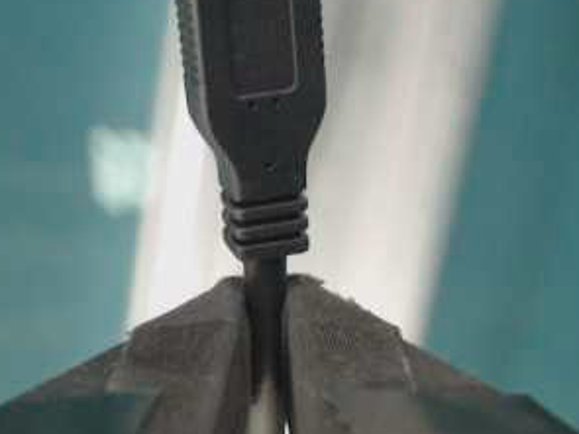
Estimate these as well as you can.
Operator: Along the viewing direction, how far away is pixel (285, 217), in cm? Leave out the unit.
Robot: 15.8
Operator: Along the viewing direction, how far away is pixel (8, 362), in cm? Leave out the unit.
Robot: 29.3
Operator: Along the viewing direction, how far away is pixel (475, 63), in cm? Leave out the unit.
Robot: 29.8
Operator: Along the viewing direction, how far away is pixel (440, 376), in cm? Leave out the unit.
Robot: 11.5
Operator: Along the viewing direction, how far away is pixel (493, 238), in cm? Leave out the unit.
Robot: 31.9
